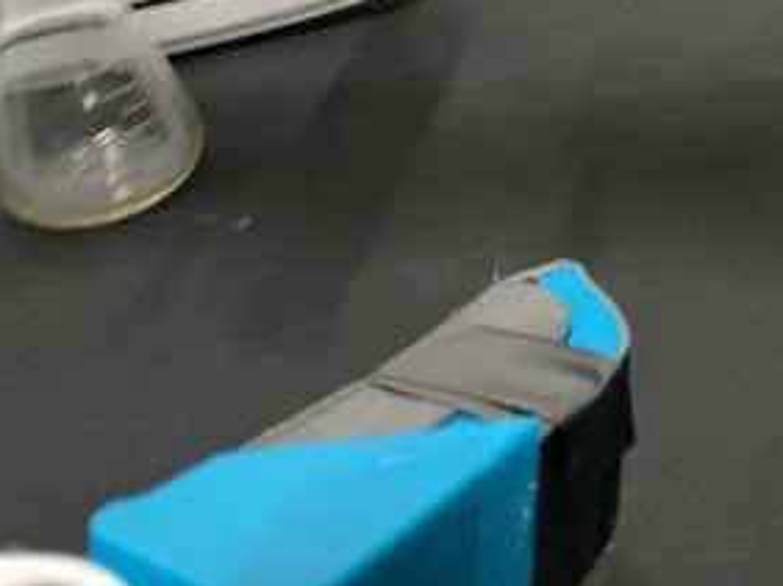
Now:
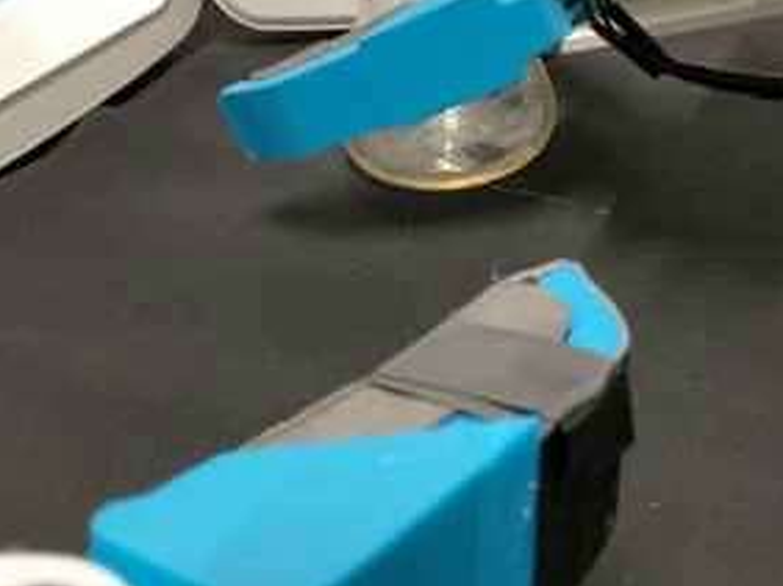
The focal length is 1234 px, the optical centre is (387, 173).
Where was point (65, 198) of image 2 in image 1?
out of view
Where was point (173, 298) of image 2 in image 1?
out of view
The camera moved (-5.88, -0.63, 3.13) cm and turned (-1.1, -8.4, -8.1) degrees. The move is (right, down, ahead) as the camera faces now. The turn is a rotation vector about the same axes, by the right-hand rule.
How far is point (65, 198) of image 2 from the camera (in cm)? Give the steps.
Same point in image 1: out of view, so can't triangulate
Estimated depth ≈ 46.1 cm
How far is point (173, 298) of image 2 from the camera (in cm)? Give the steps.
Same point in image 1: out of view, so can't triangulate
Estimated depth ≈ 39.3 cm
